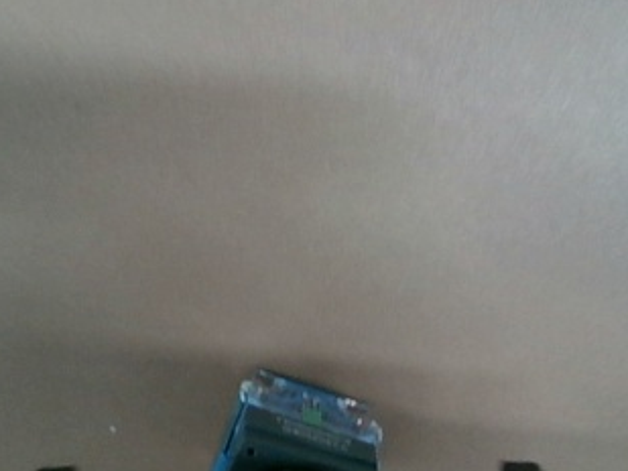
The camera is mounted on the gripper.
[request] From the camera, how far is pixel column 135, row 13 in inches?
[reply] About 7.6 inches from the camera.
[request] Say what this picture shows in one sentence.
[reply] A blurry view of a plain brownish-grey surface, with a dark blue-teal object that has a clear-looking end and a small green patch partly visible at the bottom, and small dark tips near the bottom edge on either side of it.
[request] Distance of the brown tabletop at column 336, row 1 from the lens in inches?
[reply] About 7.6 inches from the camera.
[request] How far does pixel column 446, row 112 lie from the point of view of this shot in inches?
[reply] About 7.8 inches from the camera.
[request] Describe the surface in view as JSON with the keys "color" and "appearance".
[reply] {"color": "brownish grey", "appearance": "plain and mostly bare, with soft shadows"}
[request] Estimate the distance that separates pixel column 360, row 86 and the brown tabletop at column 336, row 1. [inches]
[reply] Approximately 0.9 inches.
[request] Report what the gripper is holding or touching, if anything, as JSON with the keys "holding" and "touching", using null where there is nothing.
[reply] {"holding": null, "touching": null}
